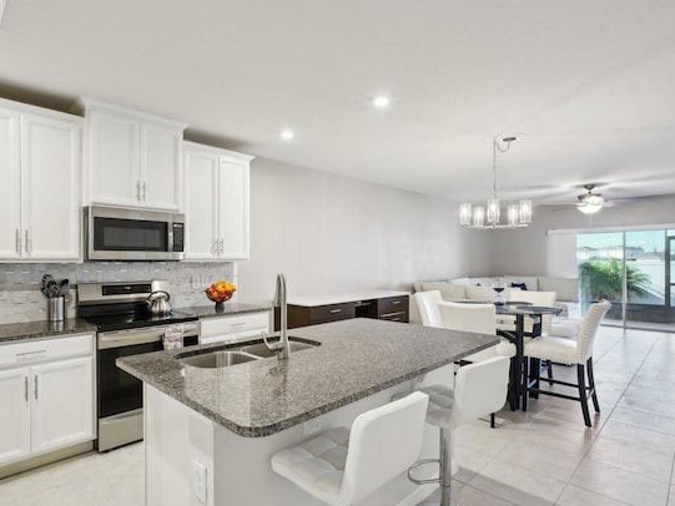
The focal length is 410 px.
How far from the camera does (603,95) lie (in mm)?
2895

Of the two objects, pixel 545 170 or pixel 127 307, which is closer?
pixel 127 307

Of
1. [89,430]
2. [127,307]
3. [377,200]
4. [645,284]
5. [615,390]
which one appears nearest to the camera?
[89,430]

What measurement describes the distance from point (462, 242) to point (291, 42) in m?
6.95

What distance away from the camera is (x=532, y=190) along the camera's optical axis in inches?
260

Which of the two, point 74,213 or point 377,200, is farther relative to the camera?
point 377,200

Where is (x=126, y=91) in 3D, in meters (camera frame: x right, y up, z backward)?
(-1.43, 1.09, -2.72)

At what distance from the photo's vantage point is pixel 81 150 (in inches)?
113

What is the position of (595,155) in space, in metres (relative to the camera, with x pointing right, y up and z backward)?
(2.78, 1.06, -4.50)

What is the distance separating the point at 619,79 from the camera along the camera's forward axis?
8.70 feet

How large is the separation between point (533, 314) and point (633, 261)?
18.6ft

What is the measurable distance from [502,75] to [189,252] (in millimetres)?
2725

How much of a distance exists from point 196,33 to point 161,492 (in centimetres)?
218

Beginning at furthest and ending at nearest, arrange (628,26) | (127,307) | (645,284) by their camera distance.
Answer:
(645,284), (127,307), (628,26)

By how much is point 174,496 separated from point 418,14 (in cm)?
235

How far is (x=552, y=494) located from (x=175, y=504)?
205 centimetres

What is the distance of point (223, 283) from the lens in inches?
145

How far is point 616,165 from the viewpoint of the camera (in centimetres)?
498

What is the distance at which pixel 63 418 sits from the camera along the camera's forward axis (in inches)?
100

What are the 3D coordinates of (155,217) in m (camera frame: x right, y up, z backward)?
(-1.47, 0.28, -3.22)

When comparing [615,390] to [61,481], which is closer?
[61,481]

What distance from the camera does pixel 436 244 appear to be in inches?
300

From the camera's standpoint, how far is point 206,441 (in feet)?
4.41
